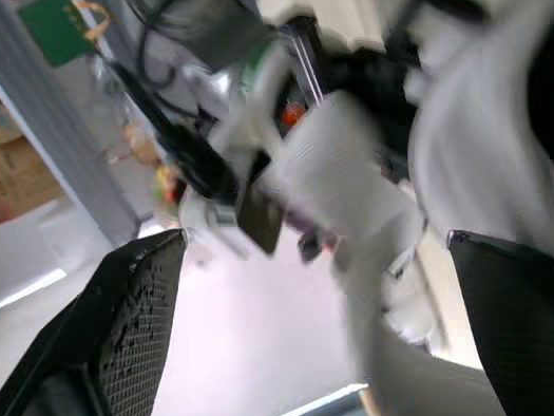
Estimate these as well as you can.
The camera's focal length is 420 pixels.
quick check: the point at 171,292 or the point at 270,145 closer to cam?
The point at 171,292

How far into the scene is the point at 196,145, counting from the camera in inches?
About 6.6 inches

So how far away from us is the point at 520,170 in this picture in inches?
About 3.3 inches

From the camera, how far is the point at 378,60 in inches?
About 6.5 inches

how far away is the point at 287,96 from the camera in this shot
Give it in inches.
About 7.1 inches

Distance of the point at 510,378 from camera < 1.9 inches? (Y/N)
N

